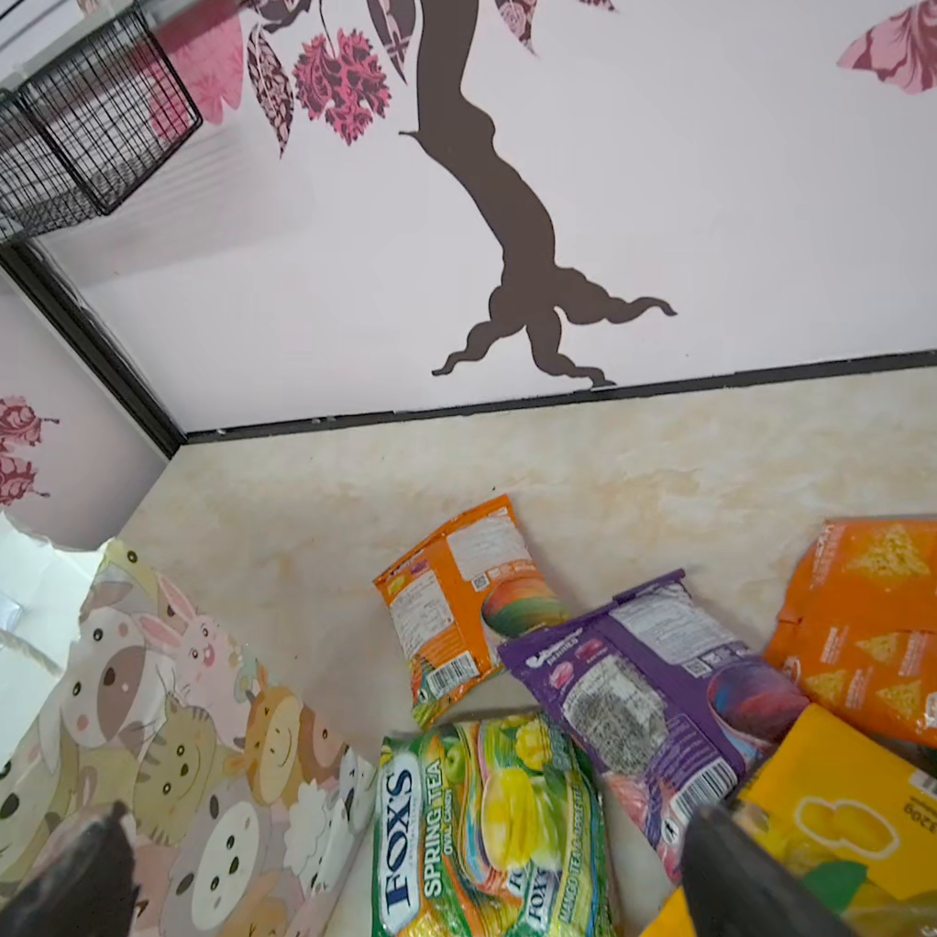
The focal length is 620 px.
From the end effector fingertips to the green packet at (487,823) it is 290 millimetres.
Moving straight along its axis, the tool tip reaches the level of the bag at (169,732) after 134 millimetres.
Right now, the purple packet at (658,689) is 296 millimetres from the gripper tips.
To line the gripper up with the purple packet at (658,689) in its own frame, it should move 147 millimetres to the right and 161 millimetres down.
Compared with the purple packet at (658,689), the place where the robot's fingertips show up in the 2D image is lower.
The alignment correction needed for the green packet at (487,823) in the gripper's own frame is 51 millimetres to the right and 228 millimetres down.
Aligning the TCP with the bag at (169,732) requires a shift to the left.
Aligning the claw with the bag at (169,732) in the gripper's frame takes 99 millimetres to the left and 120 millimetres down.
